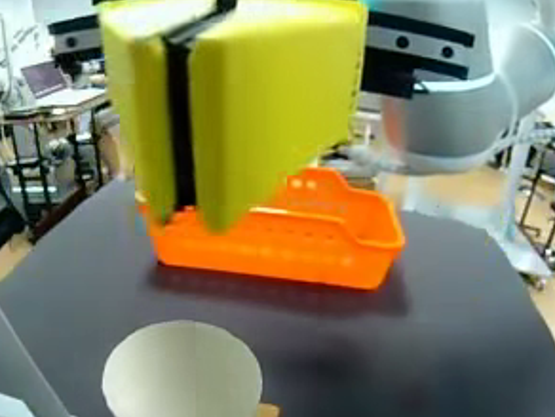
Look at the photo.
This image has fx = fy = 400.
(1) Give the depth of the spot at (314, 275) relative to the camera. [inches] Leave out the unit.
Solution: 18
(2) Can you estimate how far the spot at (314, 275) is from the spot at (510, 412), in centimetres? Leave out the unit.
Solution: 26
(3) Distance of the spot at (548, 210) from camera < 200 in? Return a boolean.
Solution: True
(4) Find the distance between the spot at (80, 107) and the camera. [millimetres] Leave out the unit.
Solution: 1736
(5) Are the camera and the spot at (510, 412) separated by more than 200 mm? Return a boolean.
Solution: True
